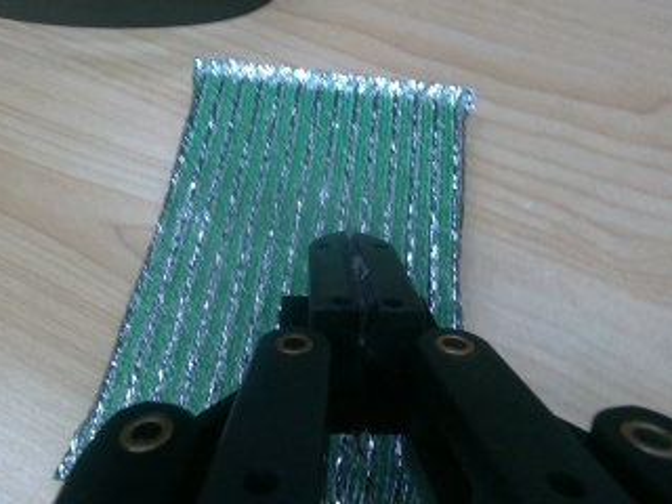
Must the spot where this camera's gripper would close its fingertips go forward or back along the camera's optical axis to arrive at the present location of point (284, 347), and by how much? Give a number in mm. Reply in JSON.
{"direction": "back", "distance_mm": 39}

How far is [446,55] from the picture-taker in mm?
177

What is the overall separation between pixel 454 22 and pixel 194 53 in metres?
0.10

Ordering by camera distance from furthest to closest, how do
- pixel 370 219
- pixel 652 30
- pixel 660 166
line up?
pixel 652 30
pixel 660 166
pixel 370 219

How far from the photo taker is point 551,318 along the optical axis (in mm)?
134

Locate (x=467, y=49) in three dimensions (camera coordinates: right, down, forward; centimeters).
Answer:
(5.0, -7.8, 17.9)

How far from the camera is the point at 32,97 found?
158 millimetres

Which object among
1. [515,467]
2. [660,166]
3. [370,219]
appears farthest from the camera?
[660,166]

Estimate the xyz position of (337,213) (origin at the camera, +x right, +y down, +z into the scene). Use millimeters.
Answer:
(0, -11, 134)

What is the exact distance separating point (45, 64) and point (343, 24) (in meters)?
0.12

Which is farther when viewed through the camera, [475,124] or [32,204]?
[475,124]

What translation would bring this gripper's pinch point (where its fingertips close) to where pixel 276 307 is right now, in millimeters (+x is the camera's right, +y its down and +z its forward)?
(-16, 8, 7)

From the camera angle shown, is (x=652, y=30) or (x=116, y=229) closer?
(x=116, y=229)

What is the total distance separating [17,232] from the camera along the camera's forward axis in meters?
0.13

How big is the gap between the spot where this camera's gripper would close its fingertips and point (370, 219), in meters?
0.03

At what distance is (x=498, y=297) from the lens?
0.14 meters

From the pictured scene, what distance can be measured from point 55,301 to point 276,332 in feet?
0.28

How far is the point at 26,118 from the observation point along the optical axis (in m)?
0.15

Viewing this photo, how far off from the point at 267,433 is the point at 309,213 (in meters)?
0.09

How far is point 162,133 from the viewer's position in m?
0.15

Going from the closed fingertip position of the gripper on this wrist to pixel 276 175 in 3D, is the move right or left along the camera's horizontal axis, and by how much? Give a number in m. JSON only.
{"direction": "left", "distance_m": 0.019}

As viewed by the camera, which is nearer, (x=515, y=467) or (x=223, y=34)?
(x=515, y=467)

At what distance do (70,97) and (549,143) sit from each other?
170mm

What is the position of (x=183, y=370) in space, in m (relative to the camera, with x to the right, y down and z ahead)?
(-0.041, 0.032, 0.120)

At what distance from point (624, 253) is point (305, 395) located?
0.410 ft

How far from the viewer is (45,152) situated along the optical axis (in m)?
0.15

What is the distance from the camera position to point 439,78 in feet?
0.56
